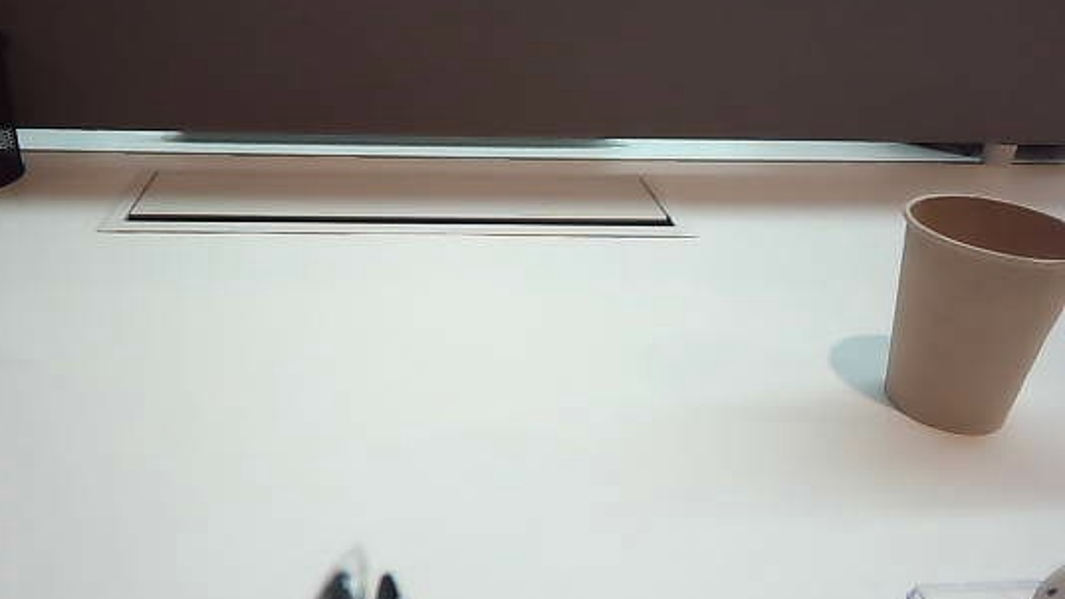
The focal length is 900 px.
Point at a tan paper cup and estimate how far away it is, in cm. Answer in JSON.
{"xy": [982, 258], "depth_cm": 36.8}
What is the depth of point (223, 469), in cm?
37.0
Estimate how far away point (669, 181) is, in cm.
69.5
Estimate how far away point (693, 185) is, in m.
0.69
